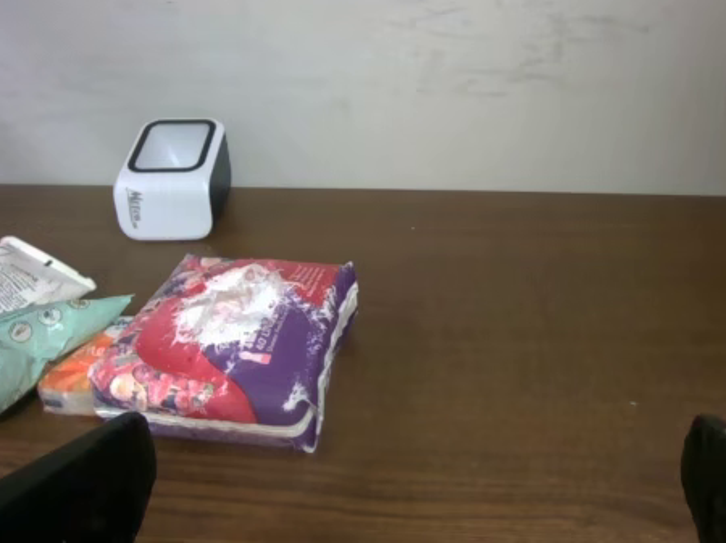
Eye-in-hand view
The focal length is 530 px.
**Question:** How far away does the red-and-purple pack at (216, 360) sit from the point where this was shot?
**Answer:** The depth is 27.6 cm.

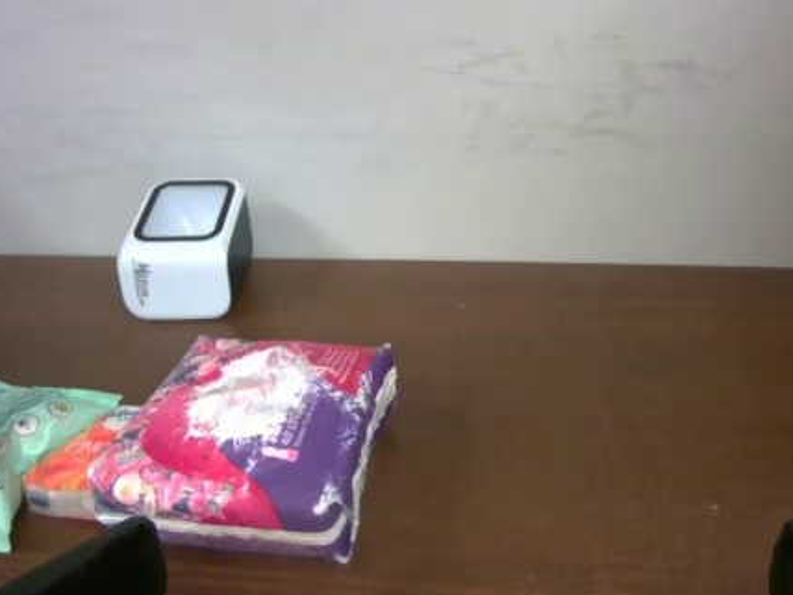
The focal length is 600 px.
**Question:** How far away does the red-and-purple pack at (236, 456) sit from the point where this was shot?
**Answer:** The depth is 27.6 cm.

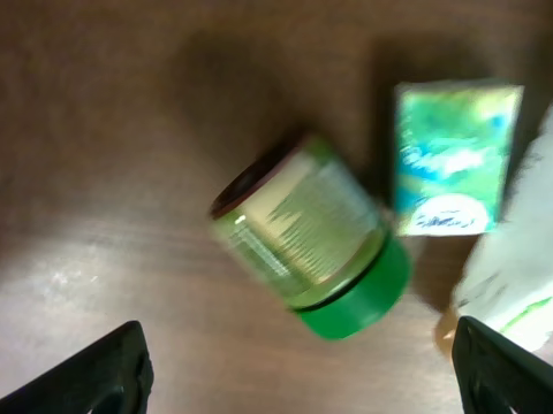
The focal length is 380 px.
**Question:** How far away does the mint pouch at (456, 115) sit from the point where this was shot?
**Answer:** The depth is 16.3 cm.

